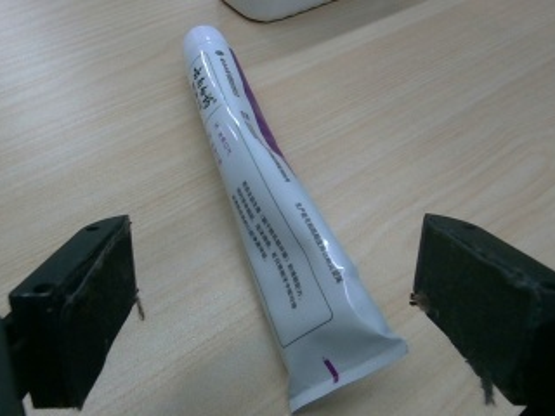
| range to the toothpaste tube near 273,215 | 14 centimetres |
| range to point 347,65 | 25 centimetres |
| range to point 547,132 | 22 centimetres |
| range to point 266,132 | 17 centimetres |
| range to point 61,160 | 18 centimetres |
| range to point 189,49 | 20 centimetres |
